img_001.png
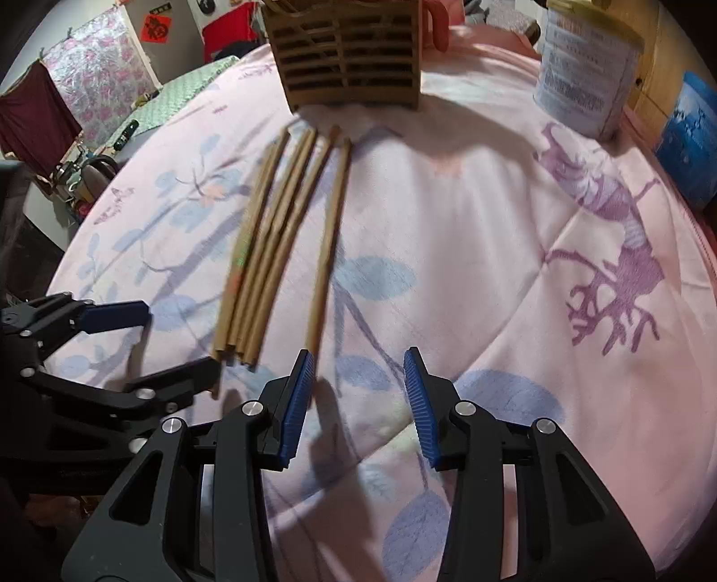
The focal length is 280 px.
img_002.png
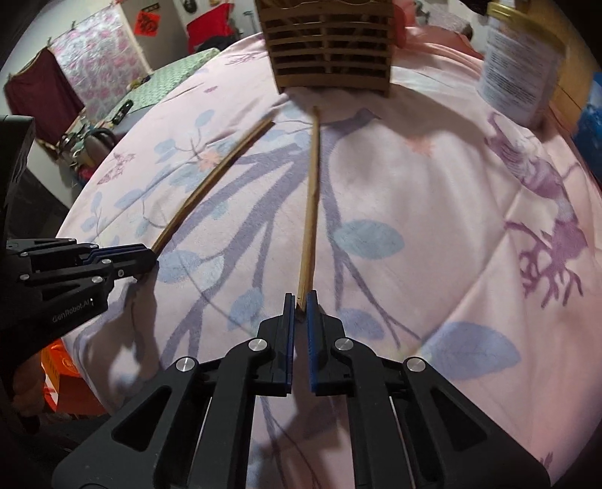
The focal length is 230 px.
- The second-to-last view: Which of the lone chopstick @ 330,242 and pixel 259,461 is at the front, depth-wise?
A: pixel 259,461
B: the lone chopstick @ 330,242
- A
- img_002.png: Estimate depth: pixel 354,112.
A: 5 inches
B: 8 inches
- B
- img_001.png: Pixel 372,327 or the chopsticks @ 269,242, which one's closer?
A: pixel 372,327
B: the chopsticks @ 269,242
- A
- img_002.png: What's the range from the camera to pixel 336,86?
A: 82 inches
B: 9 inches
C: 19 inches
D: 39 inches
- B
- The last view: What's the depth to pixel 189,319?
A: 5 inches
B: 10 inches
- A
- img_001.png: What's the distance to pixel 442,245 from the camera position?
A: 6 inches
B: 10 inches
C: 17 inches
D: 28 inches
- A
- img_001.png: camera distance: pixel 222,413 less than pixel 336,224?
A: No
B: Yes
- B
